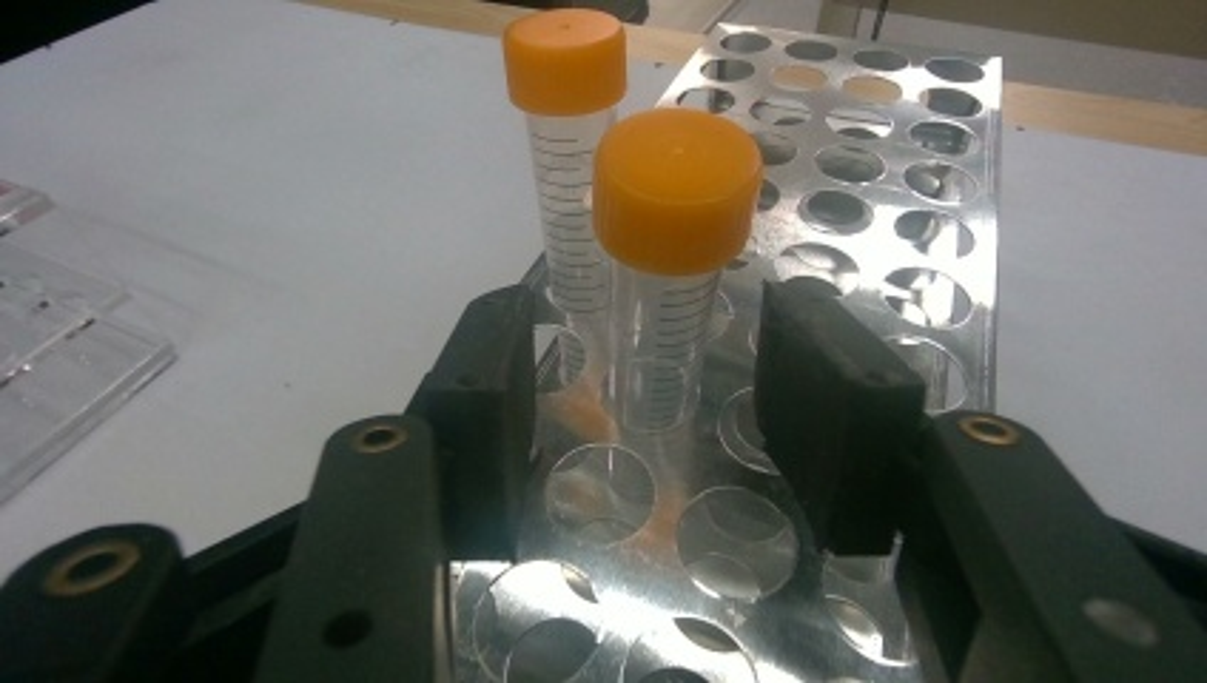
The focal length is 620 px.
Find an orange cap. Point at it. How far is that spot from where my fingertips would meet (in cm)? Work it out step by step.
Where the fingertips would meet: at (651, 377), depth: about 11.2 cm
Orange cap: at (565, 44), depth: about 10.0 cm
Forward = object depth - fingertip depth = 10.0 - 11.2 = -1.2 cm
Right of the fingertips: about -1.5 cm
Down from the fingertips: about -5.5 cm
Distance = sqrt(forward^2 + right^2 + down^2) = sqrt((-1.2)^2 + (-1.5)^2 + (-5.5)^2) = 5.8 cm
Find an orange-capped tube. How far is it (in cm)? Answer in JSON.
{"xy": [676, 157], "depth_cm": 7.5}
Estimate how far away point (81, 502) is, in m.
0.190
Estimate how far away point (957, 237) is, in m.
0.148
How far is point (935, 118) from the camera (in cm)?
18.5
